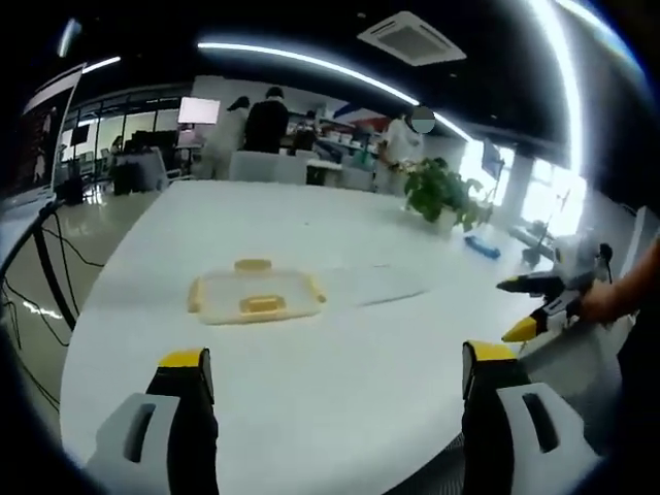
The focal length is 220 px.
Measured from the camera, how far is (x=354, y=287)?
38.9 cm

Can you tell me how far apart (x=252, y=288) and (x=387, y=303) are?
225 mm

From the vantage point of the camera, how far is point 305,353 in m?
0.238

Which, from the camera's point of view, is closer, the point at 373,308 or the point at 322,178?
the point at 373,308

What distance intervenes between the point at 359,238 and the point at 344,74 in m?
4.678

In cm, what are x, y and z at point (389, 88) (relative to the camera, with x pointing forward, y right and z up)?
(359.7, 109.9, 332.6)

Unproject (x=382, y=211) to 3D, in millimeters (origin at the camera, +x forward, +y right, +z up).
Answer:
(977, 207, 161)

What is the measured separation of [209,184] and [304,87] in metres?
4.735

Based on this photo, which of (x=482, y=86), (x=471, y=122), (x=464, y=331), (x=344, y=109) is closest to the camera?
(x=464, y=331)

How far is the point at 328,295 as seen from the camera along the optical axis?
0.352 metres

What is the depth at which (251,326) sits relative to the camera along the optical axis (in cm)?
25.4

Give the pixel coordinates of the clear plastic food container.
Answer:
(253, 297)

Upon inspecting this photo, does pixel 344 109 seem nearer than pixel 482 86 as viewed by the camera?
No

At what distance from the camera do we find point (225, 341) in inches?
8.64

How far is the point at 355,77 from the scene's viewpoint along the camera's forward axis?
3.650 meters

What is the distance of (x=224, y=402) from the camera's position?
0.495 feet

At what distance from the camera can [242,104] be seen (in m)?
1.924

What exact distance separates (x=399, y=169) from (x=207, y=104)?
251.9 centimetres

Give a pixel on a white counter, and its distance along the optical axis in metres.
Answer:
(340, 339), 0.269 metres
